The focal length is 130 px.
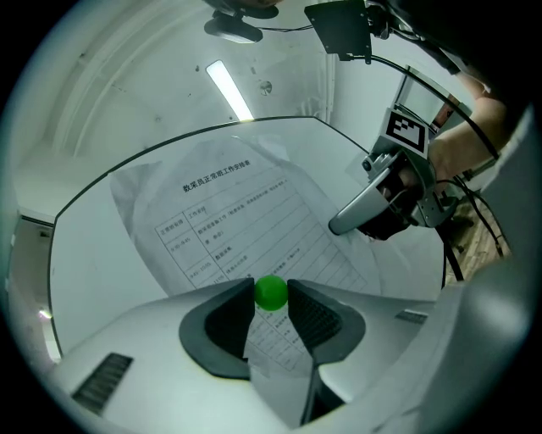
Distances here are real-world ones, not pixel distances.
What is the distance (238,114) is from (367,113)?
2.295m

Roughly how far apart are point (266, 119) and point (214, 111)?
1.919 metres

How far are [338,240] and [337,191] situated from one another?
13.8cm

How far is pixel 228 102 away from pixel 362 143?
8.905 feet

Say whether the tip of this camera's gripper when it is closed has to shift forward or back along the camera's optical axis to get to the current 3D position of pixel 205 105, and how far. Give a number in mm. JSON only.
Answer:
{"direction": "forward", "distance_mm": 1288}

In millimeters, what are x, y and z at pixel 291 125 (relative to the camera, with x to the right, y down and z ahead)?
(80, -345, 419)

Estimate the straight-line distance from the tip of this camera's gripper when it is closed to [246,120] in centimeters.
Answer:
48.1

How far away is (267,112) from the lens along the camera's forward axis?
197.5cm

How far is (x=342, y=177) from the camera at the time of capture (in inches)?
11.70

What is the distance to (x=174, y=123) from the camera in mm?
1316

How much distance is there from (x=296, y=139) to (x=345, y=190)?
0.726 feet

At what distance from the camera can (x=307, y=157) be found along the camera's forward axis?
12.40 inches

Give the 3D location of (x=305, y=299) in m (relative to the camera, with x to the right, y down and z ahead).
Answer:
(0.023, 0.054, 0.073)

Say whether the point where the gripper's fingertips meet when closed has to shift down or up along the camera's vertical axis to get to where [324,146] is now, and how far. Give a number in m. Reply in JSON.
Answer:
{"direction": "up", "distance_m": 0.286}

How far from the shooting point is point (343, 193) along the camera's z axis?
26.4cm

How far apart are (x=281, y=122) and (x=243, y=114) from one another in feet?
4.471

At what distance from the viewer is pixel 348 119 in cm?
203.8

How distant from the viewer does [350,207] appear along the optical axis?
5.59 inches

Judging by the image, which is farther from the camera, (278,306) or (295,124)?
(295,124)

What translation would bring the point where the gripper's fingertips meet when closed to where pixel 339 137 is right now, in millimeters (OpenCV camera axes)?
(279, -383, 337)

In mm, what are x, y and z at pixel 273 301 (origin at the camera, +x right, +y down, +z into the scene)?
(3, 72, 96)

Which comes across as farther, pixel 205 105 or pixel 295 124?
pixel 205 105

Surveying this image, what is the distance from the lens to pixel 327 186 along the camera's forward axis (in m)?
0.266

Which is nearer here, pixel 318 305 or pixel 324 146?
pixel 318 305

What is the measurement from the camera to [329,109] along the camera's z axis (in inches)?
75.64

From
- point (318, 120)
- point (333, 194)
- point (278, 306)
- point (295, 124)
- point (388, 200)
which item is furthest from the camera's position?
point (318, 120)

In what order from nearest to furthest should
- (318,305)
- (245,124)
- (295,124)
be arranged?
(318,305)
(245,124)
(295,124)
